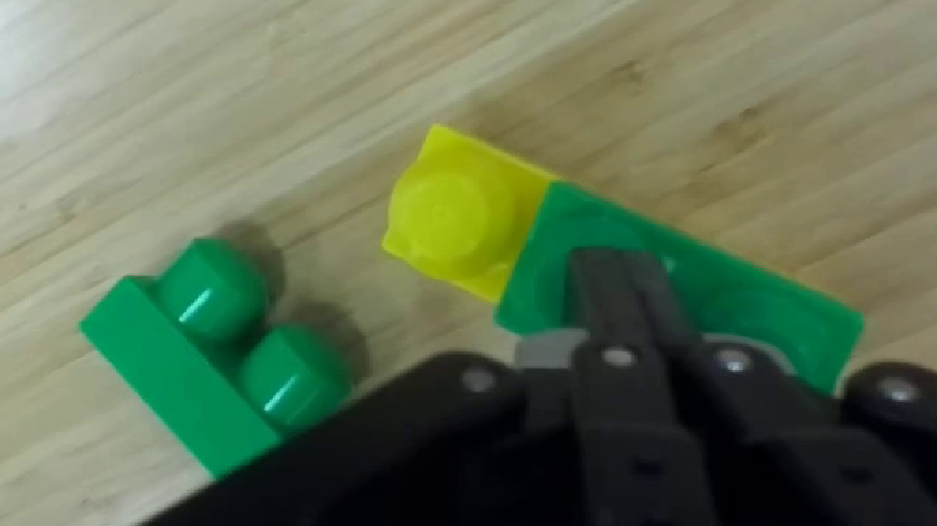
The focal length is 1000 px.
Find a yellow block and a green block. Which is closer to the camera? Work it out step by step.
Yellow block: pixel (469, 189), depth ≈ 20.8 cm
Green block: pixel (238, 384), depth ≈ 24.8 cm
Depths: 20.8 < 24.8
Closer: yellow block
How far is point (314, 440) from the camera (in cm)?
10.7
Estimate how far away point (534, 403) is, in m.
0.125
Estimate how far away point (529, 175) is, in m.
0.222
